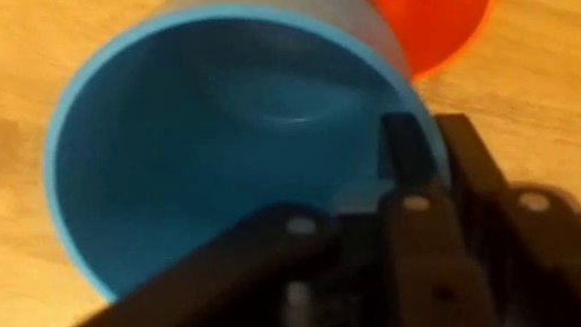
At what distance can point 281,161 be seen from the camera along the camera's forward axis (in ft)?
0.75

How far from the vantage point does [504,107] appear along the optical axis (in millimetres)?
394

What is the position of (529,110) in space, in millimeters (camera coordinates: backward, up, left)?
(-395, 26, -116)

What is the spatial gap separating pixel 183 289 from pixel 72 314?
37.4 cm

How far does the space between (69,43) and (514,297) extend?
30.2 centimetres

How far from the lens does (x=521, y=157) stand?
0.41 m

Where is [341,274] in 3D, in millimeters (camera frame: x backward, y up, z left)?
(-122, -16, -7)

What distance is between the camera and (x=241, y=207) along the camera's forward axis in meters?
0.21

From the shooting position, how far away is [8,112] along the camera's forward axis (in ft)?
1.32

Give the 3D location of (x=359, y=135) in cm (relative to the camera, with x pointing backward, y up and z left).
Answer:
(-22.8, 0.8, -1.9)

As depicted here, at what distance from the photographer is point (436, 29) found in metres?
0.33

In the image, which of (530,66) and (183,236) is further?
(530,66)

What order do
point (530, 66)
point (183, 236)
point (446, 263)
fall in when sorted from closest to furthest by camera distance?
point (446, 263) → point (183, 236) → point (530, 66)

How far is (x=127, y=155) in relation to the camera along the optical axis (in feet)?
0.62

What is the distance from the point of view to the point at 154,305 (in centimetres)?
10.3

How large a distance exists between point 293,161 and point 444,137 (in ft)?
0.24

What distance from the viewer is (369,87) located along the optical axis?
0.23 m

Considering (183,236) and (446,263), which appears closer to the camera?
(446,263)

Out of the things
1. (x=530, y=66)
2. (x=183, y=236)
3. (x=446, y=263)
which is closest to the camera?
(x=446, y=263)

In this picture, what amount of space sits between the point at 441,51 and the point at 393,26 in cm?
4.6

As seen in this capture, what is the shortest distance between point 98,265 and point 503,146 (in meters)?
0.28

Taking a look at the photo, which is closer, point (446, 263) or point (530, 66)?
point (446, 263)

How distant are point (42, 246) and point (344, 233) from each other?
34.2 centimetres
